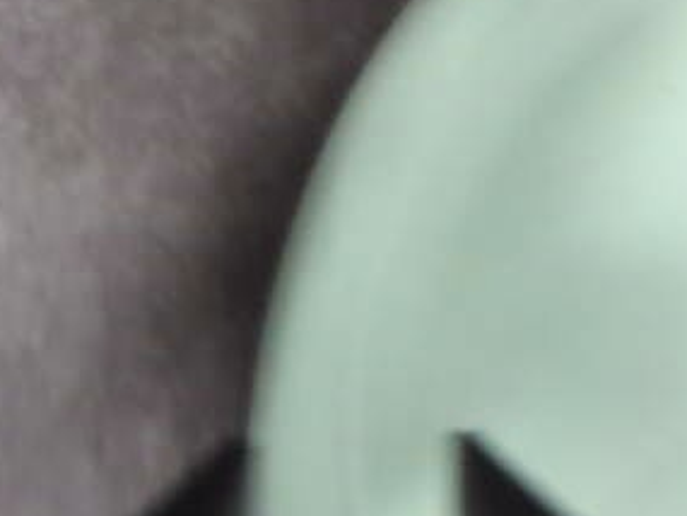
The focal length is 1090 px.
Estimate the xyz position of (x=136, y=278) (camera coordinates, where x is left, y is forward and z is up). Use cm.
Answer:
(2.8, 15.0, -0.3)

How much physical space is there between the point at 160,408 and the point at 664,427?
78 millimetres

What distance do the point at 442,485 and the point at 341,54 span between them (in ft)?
0.21

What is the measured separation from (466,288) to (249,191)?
1.32 inches

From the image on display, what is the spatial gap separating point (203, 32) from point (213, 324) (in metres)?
0.04

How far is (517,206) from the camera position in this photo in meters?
0.15

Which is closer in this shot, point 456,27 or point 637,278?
point 456,27

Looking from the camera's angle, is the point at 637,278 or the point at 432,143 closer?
the point at 432,143

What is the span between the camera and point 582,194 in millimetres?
158

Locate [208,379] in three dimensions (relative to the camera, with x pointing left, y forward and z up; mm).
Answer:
(19, 156, -17)

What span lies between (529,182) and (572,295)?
1.9cm

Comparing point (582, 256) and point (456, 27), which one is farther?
point (582, 256)

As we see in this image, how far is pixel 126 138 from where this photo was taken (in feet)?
0.48

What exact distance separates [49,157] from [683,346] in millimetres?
99

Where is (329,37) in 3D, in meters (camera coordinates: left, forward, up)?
(0.002, 0.151, 0.031)

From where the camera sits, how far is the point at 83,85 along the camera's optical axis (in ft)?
0.47

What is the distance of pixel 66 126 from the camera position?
0.14 m

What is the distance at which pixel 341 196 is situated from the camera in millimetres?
138

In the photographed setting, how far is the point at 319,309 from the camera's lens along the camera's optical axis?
139 mm

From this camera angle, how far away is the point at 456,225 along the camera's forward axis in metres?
0.15

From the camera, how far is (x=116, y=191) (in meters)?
0.15
